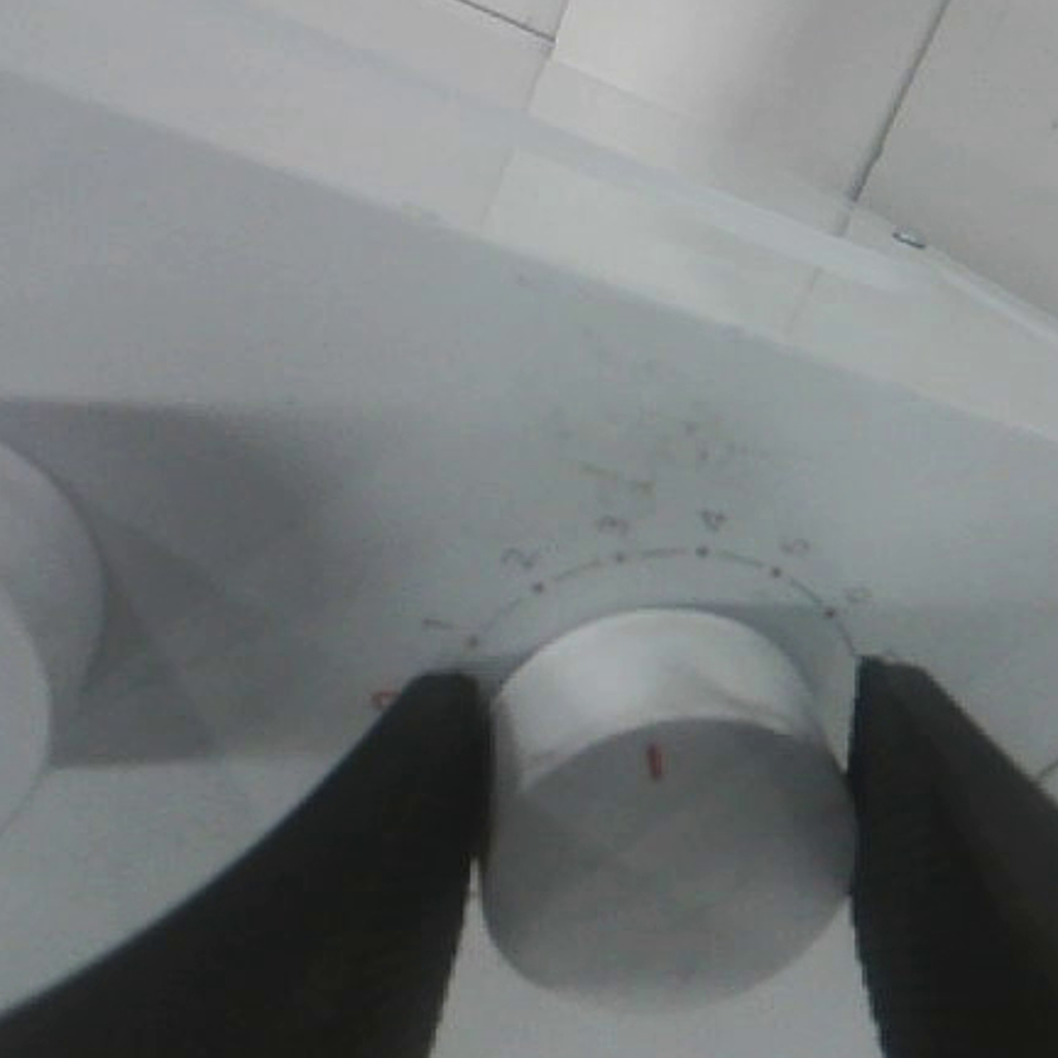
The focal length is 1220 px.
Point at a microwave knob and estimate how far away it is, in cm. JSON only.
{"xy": [657, 855], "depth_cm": 11.3}
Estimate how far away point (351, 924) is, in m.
0.08
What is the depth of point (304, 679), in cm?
11.9
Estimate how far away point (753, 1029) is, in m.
0.15
